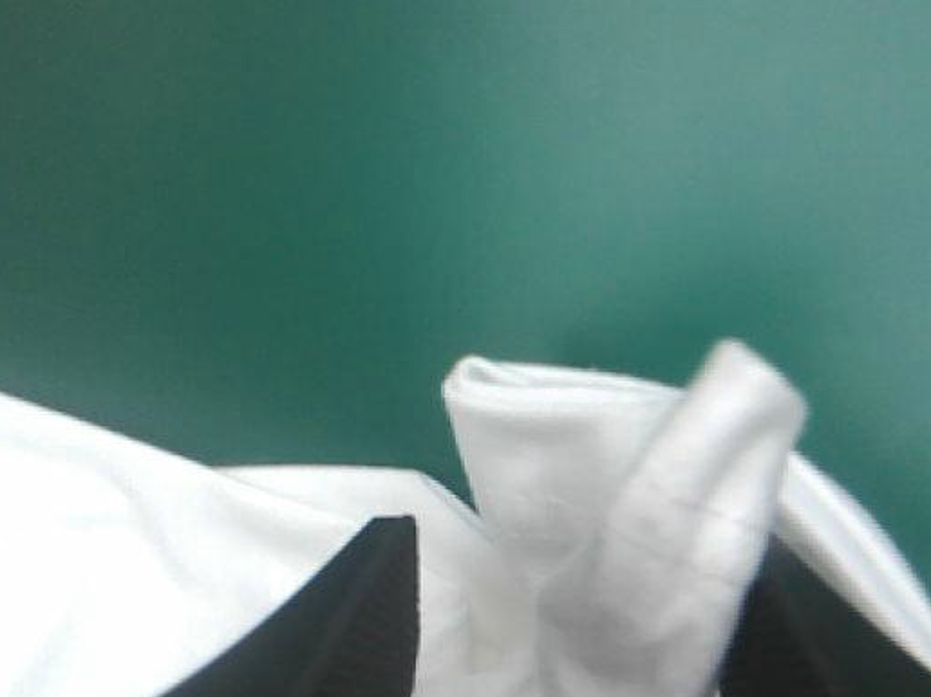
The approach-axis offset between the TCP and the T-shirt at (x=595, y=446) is 0.015 metres.
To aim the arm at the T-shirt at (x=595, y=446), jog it 0.004 metres right and 0.013 metres up.
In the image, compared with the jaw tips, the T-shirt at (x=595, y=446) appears higher.
